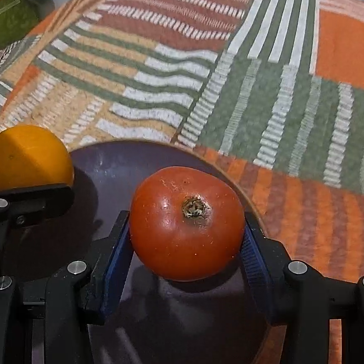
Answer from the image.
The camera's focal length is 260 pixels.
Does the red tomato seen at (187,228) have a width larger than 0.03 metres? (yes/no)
Yes.
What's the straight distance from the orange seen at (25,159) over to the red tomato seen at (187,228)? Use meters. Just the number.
0.10
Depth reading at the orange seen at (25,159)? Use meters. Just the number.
0.12
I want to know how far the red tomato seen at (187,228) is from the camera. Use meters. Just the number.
0.09
